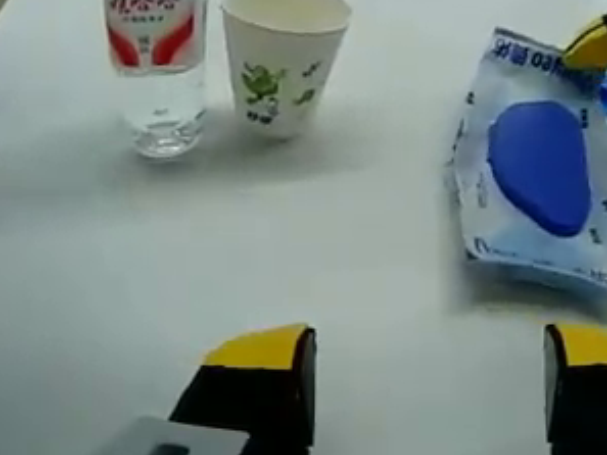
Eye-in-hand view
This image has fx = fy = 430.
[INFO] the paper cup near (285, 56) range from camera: 20.9 cm.
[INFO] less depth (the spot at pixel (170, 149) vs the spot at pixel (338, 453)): The spot at pixel (338, 453).
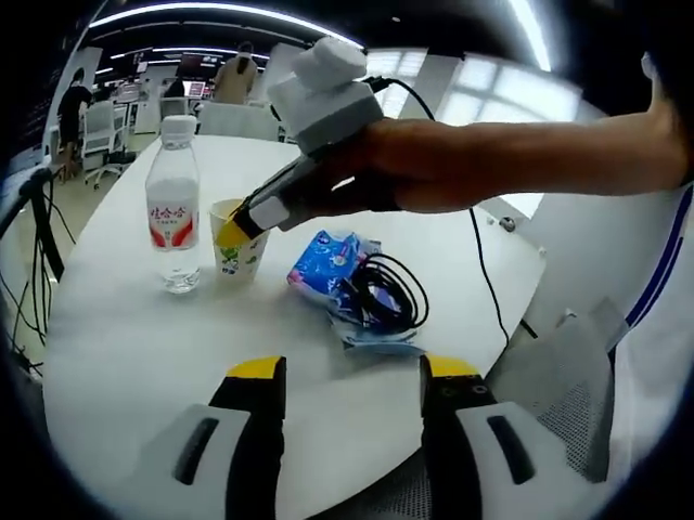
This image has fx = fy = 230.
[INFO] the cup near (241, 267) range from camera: 22.8 cm.
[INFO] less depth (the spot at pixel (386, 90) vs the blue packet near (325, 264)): The blue packet near (325, 264).
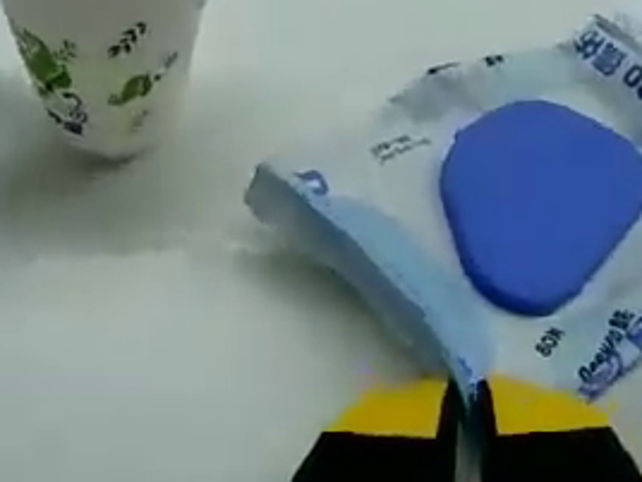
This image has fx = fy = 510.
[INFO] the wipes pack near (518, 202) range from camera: 15.6 cm.
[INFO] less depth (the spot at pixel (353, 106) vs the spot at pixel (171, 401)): The spot at pixel (171, 401).
